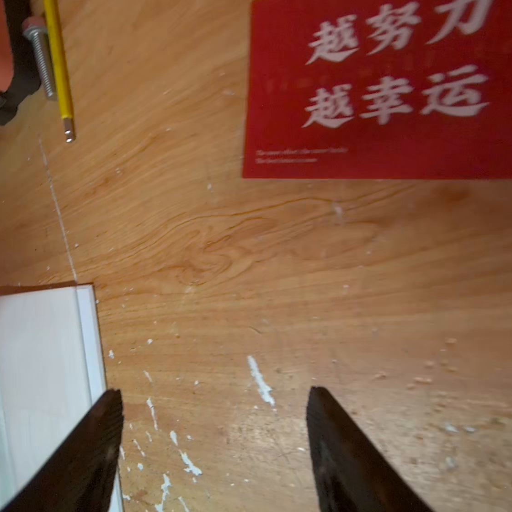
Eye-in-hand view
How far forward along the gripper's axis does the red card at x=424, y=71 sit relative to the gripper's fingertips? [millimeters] The red card at x=424, y=71 is 89mm ahead.
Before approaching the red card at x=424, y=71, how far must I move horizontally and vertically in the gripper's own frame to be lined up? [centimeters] You'd move 9.0cm to the right and 8.7cm up.
